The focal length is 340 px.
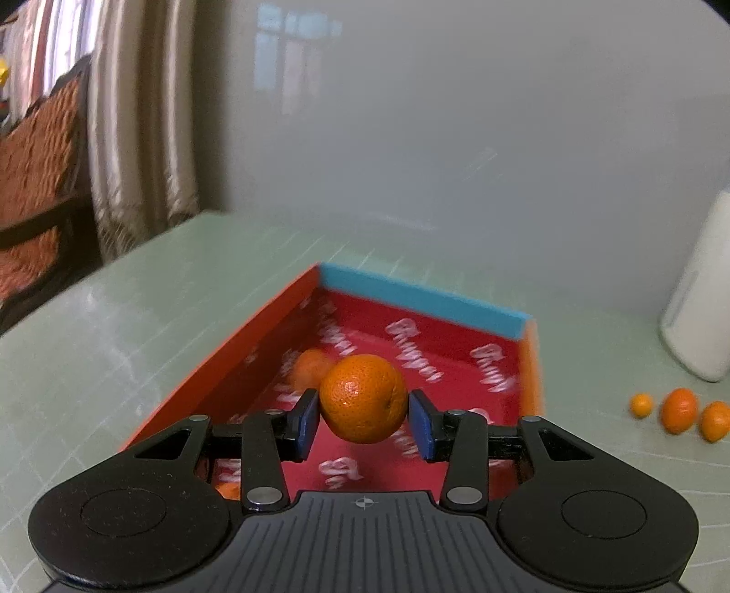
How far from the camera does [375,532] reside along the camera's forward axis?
5.2 cm

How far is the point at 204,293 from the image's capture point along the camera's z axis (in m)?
0.308

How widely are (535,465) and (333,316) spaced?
0.216m

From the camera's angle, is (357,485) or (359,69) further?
(359,69)

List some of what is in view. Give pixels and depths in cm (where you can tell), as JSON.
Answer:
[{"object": "open red box", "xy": [424, 301], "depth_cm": 23.8}, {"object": "chair", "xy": [41, 182]}]

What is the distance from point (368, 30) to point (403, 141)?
16.8 centimetres

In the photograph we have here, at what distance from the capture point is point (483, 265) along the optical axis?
0.429m

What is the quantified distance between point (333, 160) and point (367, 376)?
1.302 ft

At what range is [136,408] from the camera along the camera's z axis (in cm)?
18.7

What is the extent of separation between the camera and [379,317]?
25.7cm

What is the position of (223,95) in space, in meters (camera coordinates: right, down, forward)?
(-0.235, -0.368, 0.447)

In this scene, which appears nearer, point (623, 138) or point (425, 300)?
point (425, 300)

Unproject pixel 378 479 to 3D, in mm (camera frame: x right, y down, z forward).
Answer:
(8, 89, 171)

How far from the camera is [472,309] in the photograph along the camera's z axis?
0.227m

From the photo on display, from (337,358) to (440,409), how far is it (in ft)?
0.273

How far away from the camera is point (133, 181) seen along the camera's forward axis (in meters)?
0.440

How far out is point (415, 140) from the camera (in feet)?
1.267

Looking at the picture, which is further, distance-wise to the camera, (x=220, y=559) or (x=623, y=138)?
(x=623, y=138)
